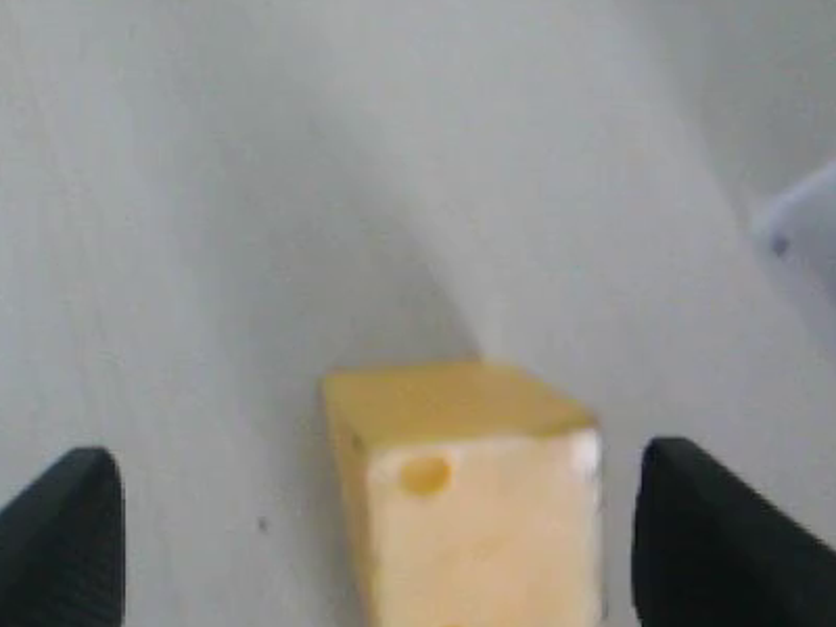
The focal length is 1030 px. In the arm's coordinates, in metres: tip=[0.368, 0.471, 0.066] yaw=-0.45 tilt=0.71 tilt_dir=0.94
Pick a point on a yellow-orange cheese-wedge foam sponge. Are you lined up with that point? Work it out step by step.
Yellow-orange cheese-wedge foam sponge: pixel (488, 615)
Spot straight below the gripper: (324, 536)
Offset right in the image ≈ 0.019 m
Offset up in the image ≈ -0.011 m
Image right, in the arm's axes = (cos(yaw), sin(yaw)) = (cos(-0.45), sin(-0.45)) = (0.900, -0.435)
Image up, in the arm's axes = (-sin(yaw), cos(yaw)) = (0.435, 0.900)
Move = offset right · image right + offset up · image up = 0.019 · (0.900, -0.435) + (-0.011) · (0.435, 0.900) = (0.012, -0.018) m
New position = tip + move = (0.368, 0.471) + (0.012, -0.018) = (0.380, 0.453) m
Distance to move = √(0.012² + (-0.018)²) = 0.022 m
Lined up (within 0.02 m)? 0.022 ≥ 0.02, so no
